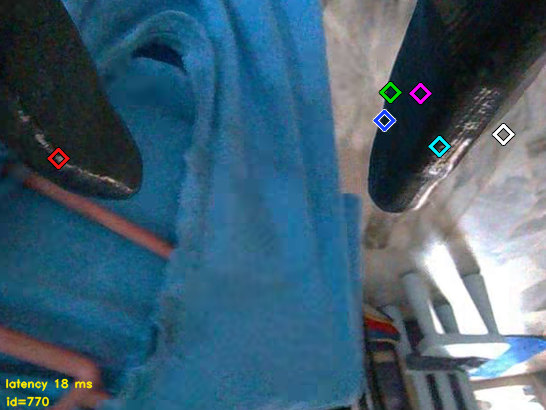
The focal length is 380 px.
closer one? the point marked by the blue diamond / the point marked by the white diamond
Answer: point marked by the blue diamond
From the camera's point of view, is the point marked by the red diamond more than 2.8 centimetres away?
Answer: Yes
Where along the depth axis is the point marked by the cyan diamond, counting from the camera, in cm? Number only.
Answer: 6.8
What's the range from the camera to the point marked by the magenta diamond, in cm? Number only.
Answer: 6.9
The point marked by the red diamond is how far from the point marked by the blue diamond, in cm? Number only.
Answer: 7.1
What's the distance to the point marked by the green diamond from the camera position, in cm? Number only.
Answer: 8.5
